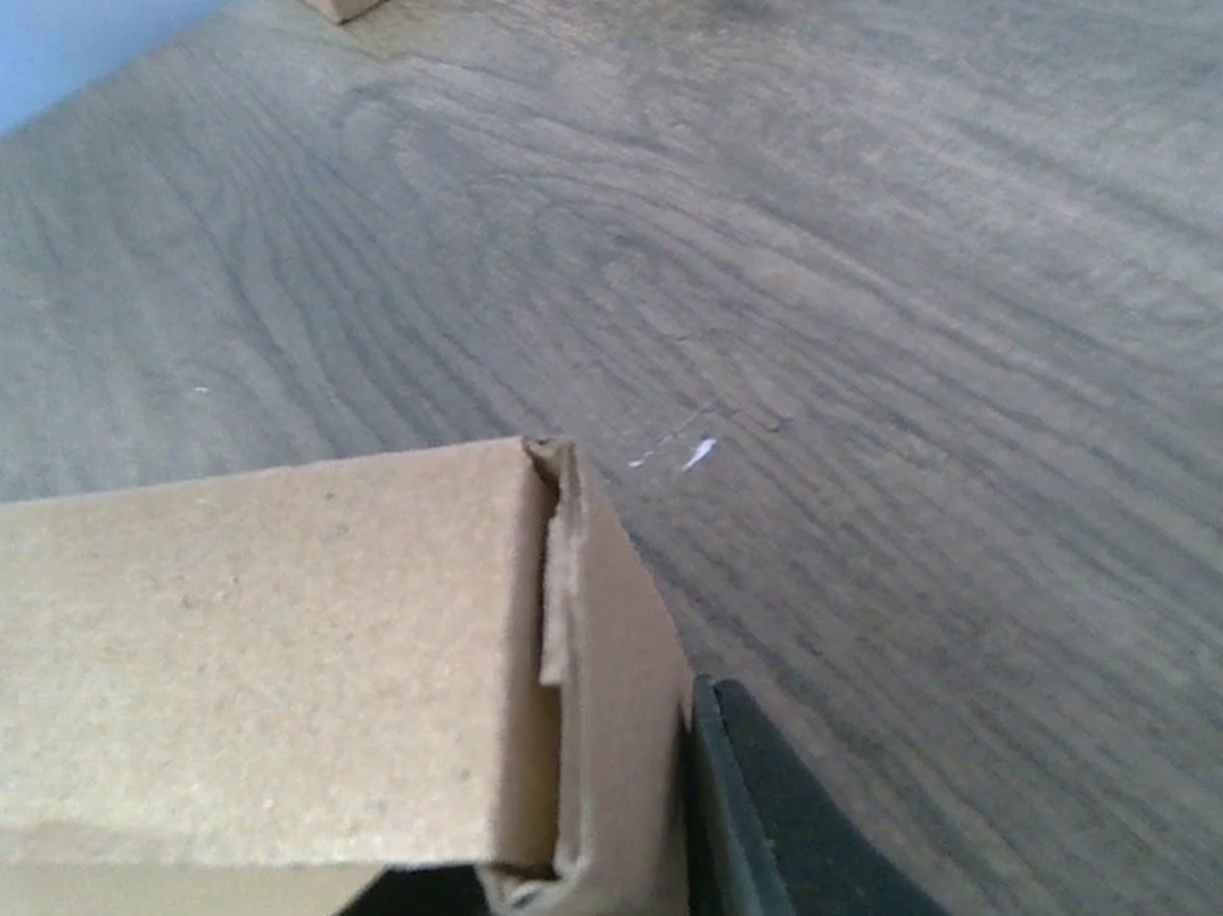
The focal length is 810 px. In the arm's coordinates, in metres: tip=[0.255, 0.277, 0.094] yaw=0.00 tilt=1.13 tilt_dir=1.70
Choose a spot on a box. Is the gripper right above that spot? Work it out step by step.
Box: pixel (260, 692)
Spot straight below the gripper: (638, 725)
Gap right in the picture ≈ -0.014 m
Gap up in the picture ≈ -0.013 m, after correcting for the viewing angle (in raw pixels, the point is above the landing spot)
Picture right, in the arm's axes = (cos(yaw), sin(yaw)) = (cos(0.00), sin(0.00)) = (1.000, 0.000)
Picture up, in the arm's axes = (-sin(yaw), cos(yaw)) = (0.000, 1.000)
Move = gap right × picture right + gap up × picture up = -0.014 × (1.000, 0.000) + (-0.013) × (0.000, 1.000) = (-0.014, -0.013) m
New position = tip + move = (0.255, 0.277) + (-0.014, -0.013) = (0.241, 0.264) m
Distance to move = √((-0.014)² + (-0.013)²) = 0.019 m
Lined up (within 0.02 m)? 0.019 < 0.02, so yes
